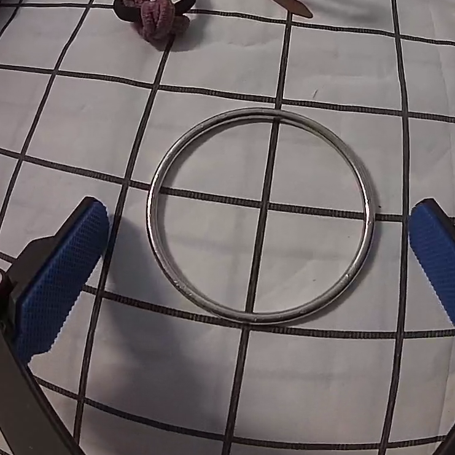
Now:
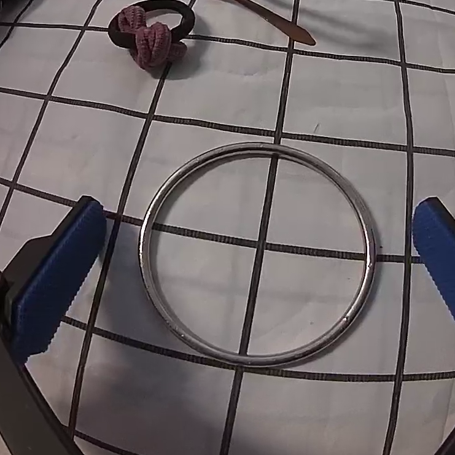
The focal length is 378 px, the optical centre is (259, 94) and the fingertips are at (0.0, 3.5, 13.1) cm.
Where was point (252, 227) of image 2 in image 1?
[256, 187]
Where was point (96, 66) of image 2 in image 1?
[101, 41]
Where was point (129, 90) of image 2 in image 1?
[134, 62]
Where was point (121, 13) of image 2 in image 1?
out of view
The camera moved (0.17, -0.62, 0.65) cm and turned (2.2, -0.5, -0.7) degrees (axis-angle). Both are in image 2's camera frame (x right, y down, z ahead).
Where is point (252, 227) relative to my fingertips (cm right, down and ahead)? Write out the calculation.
Same point in image 1: (256, 187)
Lens distortion: too large to triangulate
Depth ≈ 11.2 cm
Right of the camera ≈ -0.2 cm
Down from the camera ≈ 4.1 cm
Offset = (right, down, depth) − fingertips = (-0.2, 4.1, 11.2) − (0.0, 3.5, 13.1) = (-0.2, 0.6, -1.9) cm
Between the fingers? yes
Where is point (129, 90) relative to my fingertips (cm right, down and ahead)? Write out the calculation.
Same point in image 1: (134, 62)
Lens distortion: small
Without the rotation = (134, 62) rotated by (-2.2, 0.5, 0.7) degrees = (138, 75)
Shift in y = 75 − 90 = -15 px
Pixels from centre = 75 − 94 = -19 px
Depth = (focal length × move down − pixels from centre × move ahead) / shift = (378 × (-0.62) − (-19) × 0.65) / (-15) = (-234.36 − (-12.35)) / (-15) = -222.01 / (-15) = 14.8 cm
Right of the camera ≈ -5.3 cm
Down from the camera ≈ -0.2 cm
Offset = (right, down, depth) − fingertips = (-5.3, -0.2, 14.8) − (0.0, 3.5, 13.1) = (-5.3, -3.7, 1.7) cm
Between the fingers? no
